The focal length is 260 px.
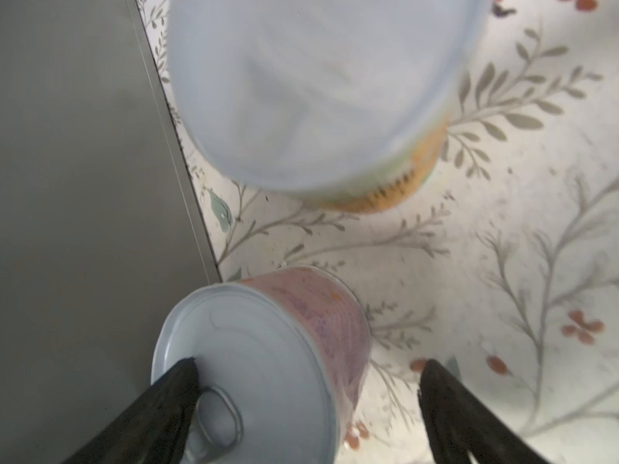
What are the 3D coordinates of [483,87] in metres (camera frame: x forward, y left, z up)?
(0.114, -0.077, 0.060)

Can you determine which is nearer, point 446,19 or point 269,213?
point 446,19

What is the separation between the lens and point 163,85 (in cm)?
19.1

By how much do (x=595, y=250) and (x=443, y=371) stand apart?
7.5cm

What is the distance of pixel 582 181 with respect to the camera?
10.1cm

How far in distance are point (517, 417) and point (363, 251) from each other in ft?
0.291

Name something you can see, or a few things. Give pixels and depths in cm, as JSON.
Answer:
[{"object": "orange-labelled can", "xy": [313, 87], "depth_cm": 5.4}, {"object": "pink can", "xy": [257, 353], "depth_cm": 8.4}]

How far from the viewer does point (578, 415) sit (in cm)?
10.2

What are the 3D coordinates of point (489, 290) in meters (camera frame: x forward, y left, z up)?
(0.113, -0.077, -0.023)

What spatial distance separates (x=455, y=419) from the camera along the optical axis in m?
0.079

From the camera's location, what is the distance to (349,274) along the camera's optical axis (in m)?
0.136

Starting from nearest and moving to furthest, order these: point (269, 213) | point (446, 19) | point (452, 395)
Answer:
point (446, 19) < point (452, 395) < point (269, 213)

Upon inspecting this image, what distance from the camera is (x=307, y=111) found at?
0.181ft

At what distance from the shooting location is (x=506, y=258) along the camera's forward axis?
111mm

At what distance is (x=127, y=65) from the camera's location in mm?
170

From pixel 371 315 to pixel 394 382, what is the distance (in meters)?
0.031

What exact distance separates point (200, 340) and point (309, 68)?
87mm

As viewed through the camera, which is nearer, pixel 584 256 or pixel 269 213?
pixel 584 256
